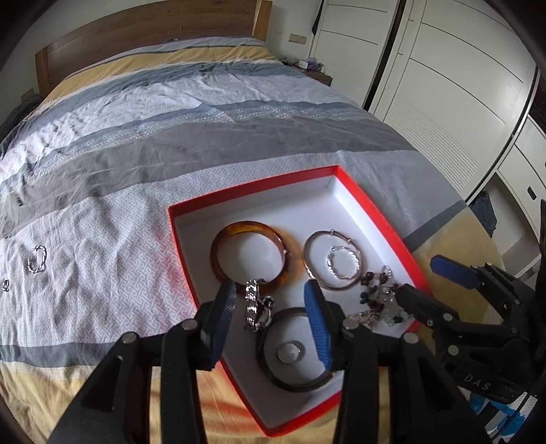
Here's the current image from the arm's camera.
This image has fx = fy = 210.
1. How far is the bed located at <143, 164> from where the picture was taken? Use a full sentence.
The camera's distance to the bed located at <143, 164> comes out to 254 millimeters.
2. dist the bed located at <143, 164> to point <282, 50>? Use a full sentence.
The distance separating the bed located at <143, 164> and point <282, 50> is roughly 1816 millimeters.
3. what depth is point <358, 305> at
Use a full sentence.
From the viewpoint of this photo, point <358, 305> is 187 millimeters away.
4. Let me know the depth of point <287, 244>. Tell me briefly.
The z-distance from the camera to point <287, 244> is 215 millimeters.
5. Identify the one closer to the camera: point <267, 189> or point <282, 50>. Use a full sentence.
Looking at point <267, 189> and point <282, 50>, what sits nearer the lens is point <267, 189>.
6. Let me know the depth of point <240, 97>. Tell me briefly.
The camera sees point <240, 97> at a depth of 448 millimeters.
7. Estimate the distance between the camera and point <111, 212>. Tell me briefly.
Point <111, 212> has a depth from the camera of 202 millimeters.
8. Now find how far point <240, 97> is from point <267, 189>. Use a full sentence.
The direct distance between point <267, 189> and point <240, 97> works out to 373 millimeters.
